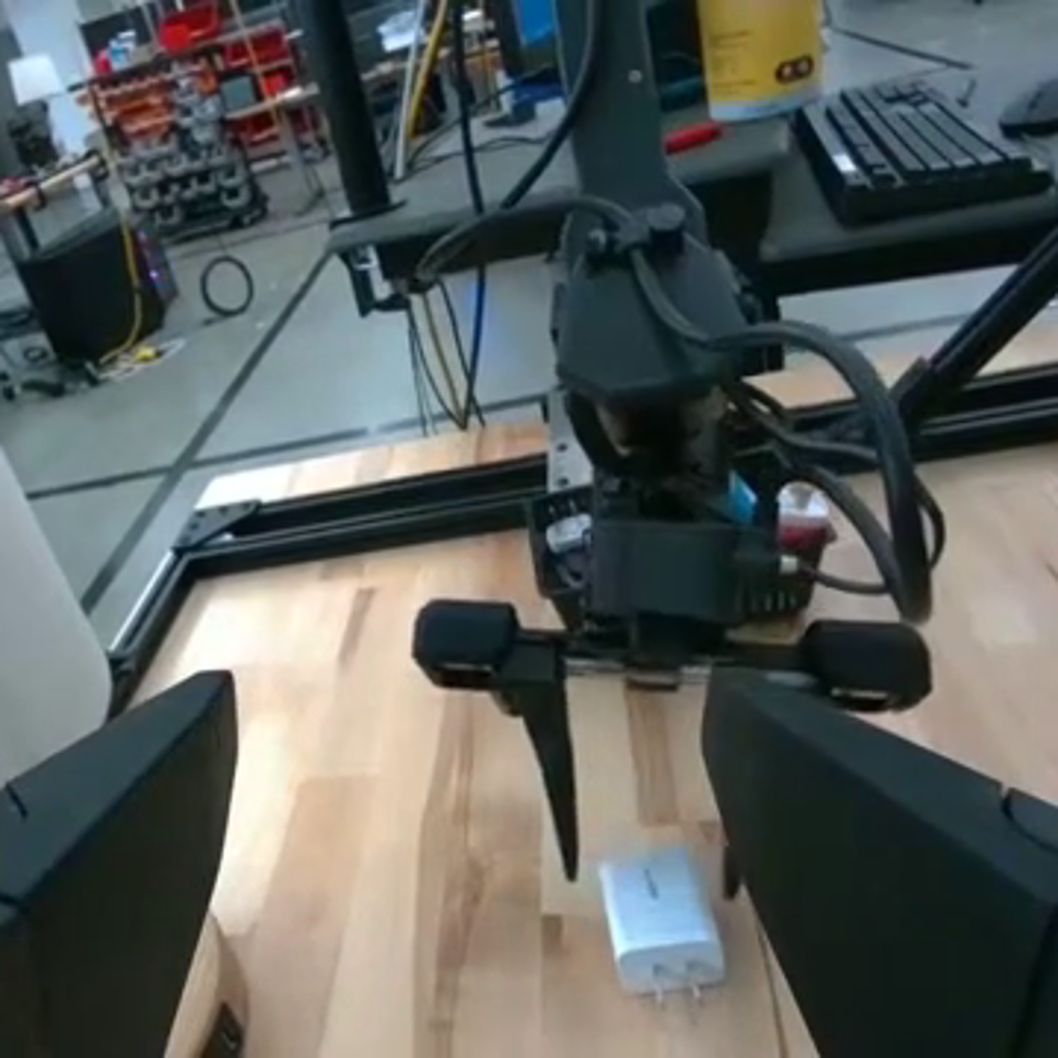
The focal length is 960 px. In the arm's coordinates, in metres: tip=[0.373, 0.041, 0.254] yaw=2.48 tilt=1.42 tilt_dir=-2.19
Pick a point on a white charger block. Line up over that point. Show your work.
White charger block: at (665, 938)
Where the gripper would land: below the picture
Offset right in the picture ≈ 0.025 m
Offset up in the picture ≈ 0.146 m
Picture right, in the arm's axes = (cos(yaw), sin(yaw)) = (cos(2.48), sin(2.48)) = (-0.789, 0.614)
Picture up, in the arm's axes = (-sin(yaw), cos(yaw)) = (-0.614, -0.789)
Move = offset right * picture right + offset up * picture up = 0.025 * (-0.789, 0.614) + 0.146 * (-0.614, -0.789) = (-0.109, -0.100) m
Target = tip + move = (0.373, 0.041) + (-0.109, -0.100) = (0.264, -0.059) m
Distance to move = sqrt((-0.109)^2 + (-0.100)^2) = 0.148 m
Lined up before the move (within 0.02 m)? 0.148 >= 0.02, so no
